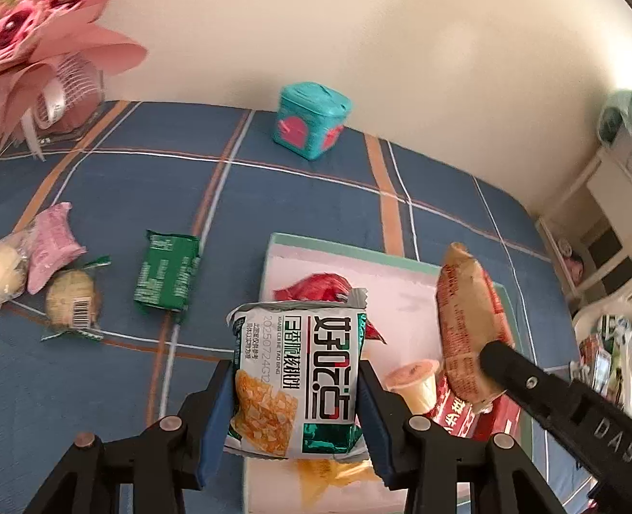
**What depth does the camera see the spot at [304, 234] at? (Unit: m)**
0.304 metres.

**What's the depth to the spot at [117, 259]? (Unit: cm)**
23.0 centimetres.

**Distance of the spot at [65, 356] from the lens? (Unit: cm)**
16.6 centimetres.

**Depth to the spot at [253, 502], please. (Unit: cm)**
15.2 centimetres.

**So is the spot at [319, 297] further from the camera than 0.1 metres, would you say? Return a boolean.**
True

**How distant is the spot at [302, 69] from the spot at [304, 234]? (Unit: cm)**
28.8 centimetres.

